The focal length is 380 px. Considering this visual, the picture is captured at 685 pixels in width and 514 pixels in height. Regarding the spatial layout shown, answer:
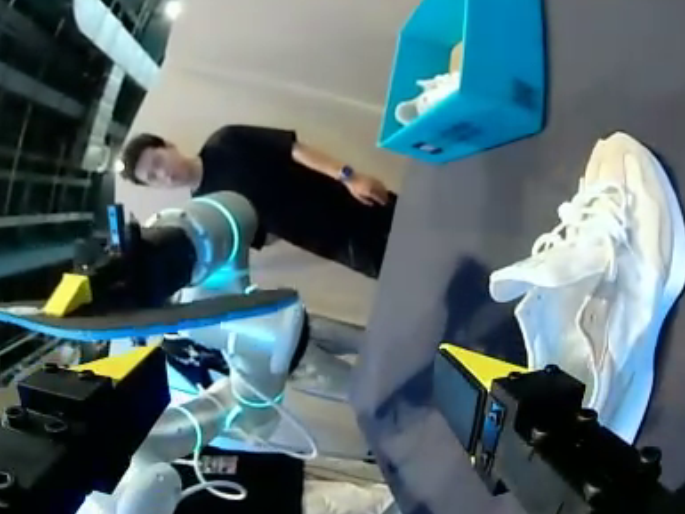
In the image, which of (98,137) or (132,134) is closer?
(132,134)

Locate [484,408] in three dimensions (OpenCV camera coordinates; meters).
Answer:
(0.037, 0.039, 0.086)

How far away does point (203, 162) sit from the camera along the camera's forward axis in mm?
1391

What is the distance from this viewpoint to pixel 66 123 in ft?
15.218

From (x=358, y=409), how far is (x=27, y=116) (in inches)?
230.83

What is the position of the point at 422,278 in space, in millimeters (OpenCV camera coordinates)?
(165, 45, 759)

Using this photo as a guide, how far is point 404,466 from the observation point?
23.44 inches

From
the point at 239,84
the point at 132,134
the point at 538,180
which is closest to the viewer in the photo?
the point at 538,180

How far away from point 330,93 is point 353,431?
1.995m

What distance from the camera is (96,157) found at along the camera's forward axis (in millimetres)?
5291

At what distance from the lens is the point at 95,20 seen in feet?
12.327

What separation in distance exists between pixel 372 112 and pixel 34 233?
19.586 feet

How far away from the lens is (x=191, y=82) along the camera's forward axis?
1.676m

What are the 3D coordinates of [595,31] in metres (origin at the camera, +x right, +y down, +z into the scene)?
(0.329, -0.265, 0.326)

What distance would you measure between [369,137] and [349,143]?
0.369ft

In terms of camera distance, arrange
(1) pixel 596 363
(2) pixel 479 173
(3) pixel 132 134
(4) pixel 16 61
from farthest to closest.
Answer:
(4) pixel 16 61 > (3) pixel 132 134 > (2) pixel 479 173 > (1) pixel 596 363

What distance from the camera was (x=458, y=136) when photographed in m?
0.564

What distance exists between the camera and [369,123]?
73.53 inches

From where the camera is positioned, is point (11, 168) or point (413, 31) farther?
point (11, 168)

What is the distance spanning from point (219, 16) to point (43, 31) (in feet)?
13.774

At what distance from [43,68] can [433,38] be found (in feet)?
18.871

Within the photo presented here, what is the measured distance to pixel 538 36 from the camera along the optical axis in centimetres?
42.9

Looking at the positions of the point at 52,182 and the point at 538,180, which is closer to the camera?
the point at 538,180
